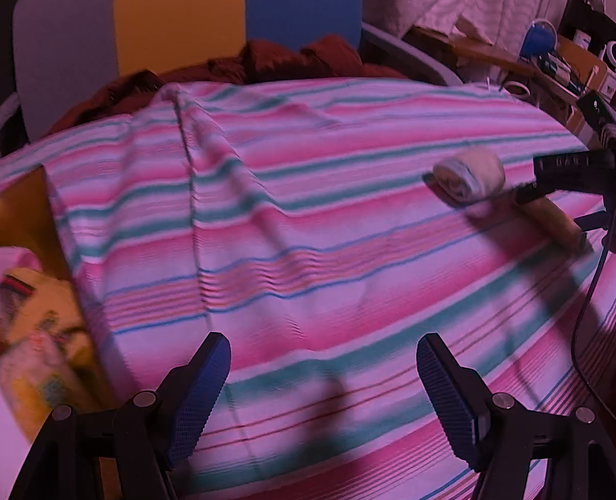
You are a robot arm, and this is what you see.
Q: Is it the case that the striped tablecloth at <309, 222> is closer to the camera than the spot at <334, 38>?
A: Yes
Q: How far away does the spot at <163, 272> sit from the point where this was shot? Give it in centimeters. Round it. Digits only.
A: 20
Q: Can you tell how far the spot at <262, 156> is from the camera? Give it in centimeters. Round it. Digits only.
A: 29
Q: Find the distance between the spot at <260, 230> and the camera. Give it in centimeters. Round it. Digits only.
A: 22
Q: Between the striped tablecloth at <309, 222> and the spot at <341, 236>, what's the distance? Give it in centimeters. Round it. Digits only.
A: 3
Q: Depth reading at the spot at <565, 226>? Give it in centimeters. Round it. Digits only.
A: 25
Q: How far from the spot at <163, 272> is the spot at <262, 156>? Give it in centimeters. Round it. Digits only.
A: 15
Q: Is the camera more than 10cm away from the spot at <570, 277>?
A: Yes
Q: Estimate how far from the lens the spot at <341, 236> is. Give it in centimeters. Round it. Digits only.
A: 24
